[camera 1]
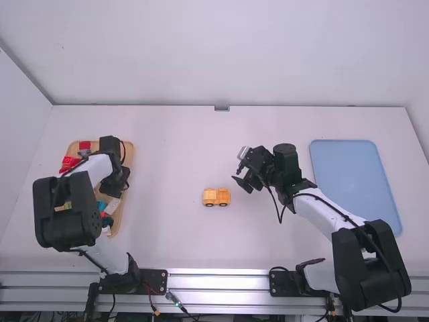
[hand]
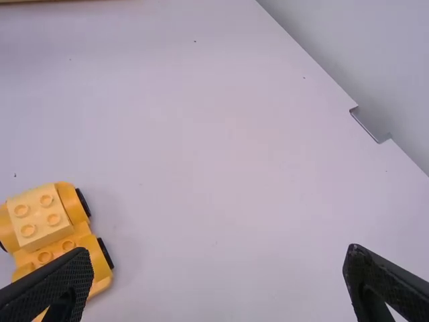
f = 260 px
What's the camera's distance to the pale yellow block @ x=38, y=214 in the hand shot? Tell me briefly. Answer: That's 7.2 inches.
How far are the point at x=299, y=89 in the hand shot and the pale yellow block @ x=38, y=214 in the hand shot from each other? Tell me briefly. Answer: Looks like 13.9 inches.
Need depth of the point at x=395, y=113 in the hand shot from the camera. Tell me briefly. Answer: Maybe 15.0 inches.
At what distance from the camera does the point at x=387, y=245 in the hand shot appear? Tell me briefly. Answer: Somewhere near 11.0 inches.
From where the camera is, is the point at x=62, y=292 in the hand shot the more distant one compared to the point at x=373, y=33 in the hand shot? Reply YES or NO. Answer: NO
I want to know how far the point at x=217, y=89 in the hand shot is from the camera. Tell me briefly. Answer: The point at x=217, y=89 in the hand shot sits about 13.6 inches away.
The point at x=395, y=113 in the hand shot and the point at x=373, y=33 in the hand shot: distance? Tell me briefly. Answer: ~4.6 inches
